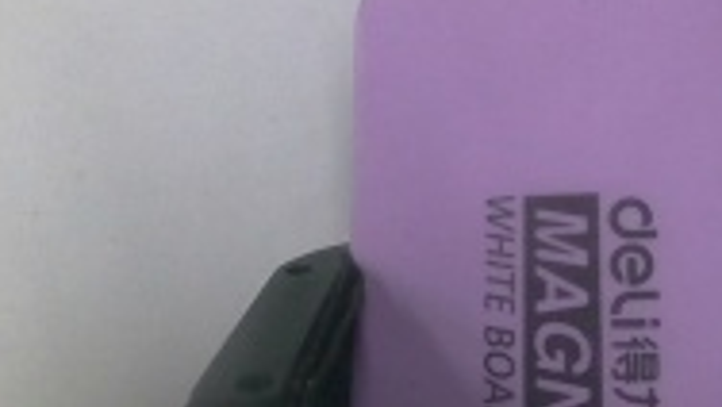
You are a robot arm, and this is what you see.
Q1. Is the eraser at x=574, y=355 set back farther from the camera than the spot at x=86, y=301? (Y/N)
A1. N

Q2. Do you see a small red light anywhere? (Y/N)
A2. N

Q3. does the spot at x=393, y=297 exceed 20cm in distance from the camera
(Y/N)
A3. N

